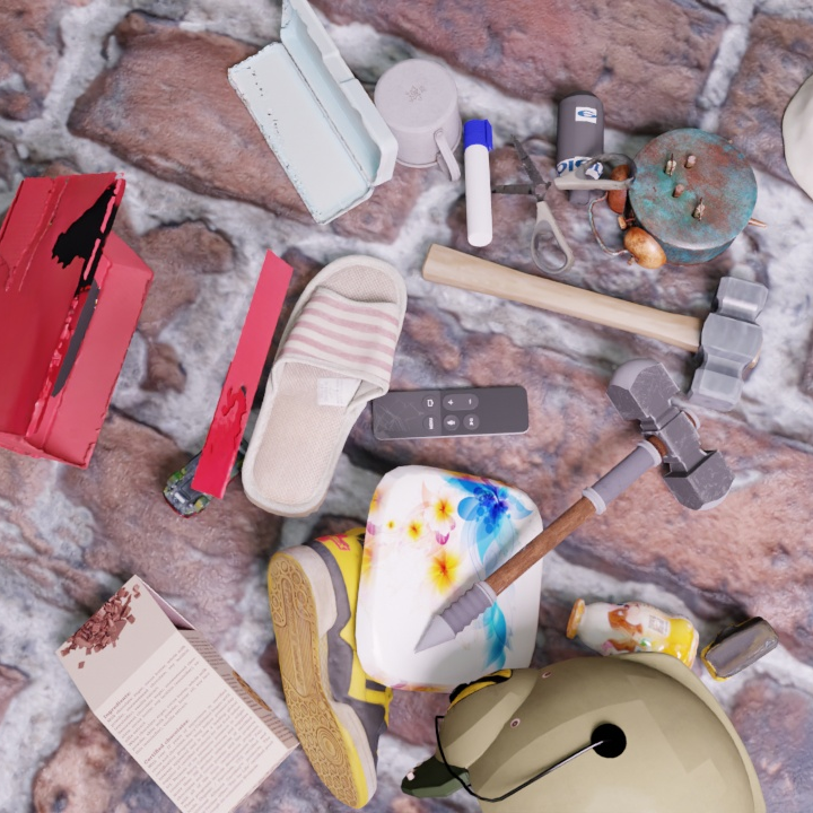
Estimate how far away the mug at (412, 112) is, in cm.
100.5
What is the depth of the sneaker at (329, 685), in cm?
89.6
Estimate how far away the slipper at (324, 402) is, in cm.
95.3
